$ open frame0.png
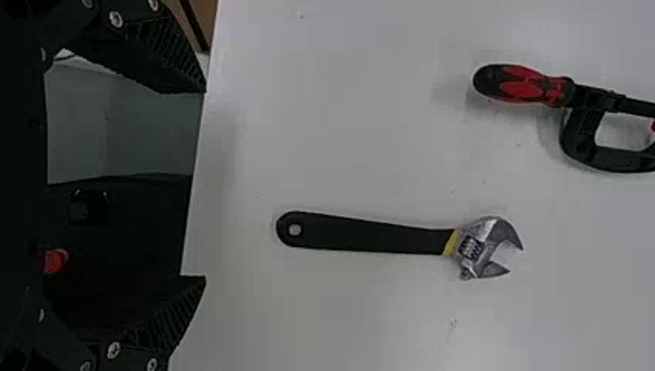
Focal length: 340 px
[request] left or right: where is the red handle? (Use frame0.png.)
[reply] Right.
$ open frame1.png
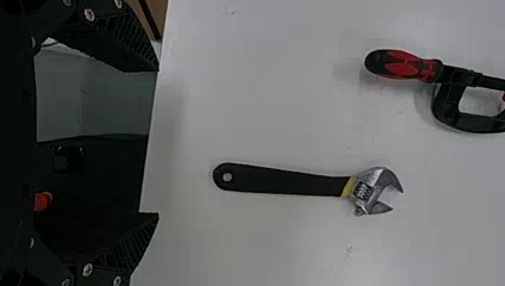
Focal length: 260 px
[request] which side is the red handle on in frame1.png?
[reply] Right.
